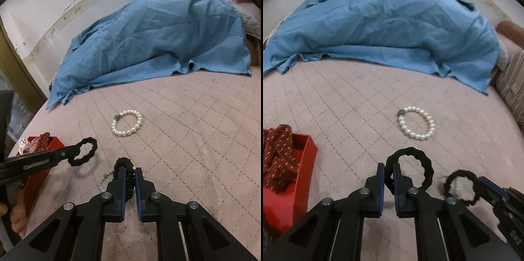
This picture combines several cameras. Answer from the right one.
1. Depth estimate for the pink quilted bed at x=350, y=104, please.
Roughly 20.8 cm.
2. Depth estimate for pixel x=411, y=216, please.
Roughly 6.3 cm.
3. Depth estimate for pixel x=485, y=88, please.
Roughly 37.8 cm.
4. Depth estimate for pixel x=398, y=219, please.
Roughly 12.1 cm.
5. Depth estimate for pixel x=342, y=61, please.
Roughly 29.7 cm.
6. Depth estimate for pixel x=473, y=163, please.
Roughly 19.0 cm.
